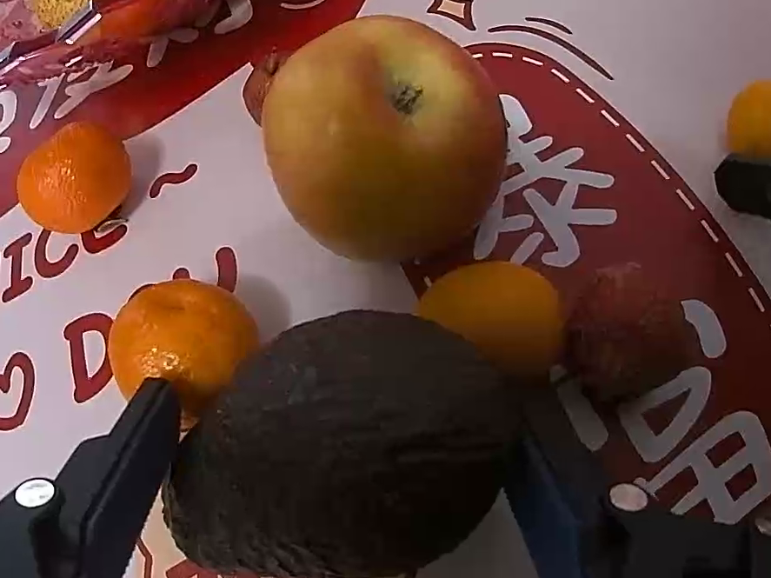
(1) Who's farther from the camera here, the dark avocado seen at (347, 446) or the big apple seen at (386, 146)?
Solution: big apple
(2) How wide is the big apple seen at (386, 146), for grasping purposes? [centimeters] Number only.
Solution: 6.0
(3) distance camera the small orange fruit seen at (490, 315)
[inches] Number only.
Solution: 4.5
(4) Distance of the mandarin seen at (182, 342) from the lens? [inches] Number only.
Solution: 4.9
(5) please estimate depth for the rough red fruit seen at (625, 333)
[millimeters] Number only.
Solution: 103
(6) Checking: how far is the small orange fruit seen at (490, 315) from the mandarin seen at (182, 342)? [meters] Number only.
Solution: 0.073
